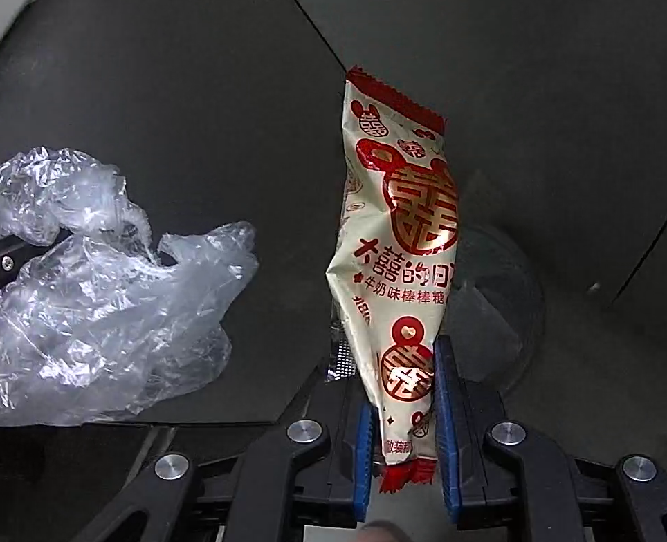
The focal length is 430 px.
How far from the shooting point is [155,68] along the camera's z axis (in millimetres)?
284

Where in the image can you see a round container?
(498,294)

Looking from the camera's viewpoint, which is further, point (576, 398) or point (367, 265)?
point (576, 398)

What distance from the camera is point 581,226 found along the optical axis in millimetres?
377

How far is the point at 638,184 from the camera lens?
0.762ft

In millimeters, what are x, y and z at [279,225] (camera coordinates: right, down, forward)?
(-64, -52, 493)

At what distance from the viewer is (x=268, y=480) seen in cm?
6.9

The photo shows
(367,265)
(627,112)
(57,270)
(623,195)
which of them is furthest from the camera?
(623,195)

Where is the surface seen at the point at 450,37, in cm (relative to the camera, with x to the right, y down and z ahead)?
(7.2, -15.4, 24.2)

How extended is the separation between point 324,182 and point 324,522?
18.13 inches

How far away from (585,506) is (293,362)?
0.658 metres

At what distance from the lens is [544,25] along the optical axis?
170mm

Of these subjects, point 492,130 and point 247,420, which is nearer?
point 492,130

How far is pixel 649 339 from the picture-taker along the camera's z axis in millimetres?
548

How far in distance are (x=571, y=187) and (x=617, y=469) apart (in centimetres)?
32.0

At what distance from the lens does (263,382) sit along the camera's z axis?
66.6cm

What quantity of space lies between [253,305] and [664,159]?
0.474 meters

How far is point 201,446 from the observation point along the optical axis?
2.064 feet

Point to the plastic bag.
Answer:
[103, 294]
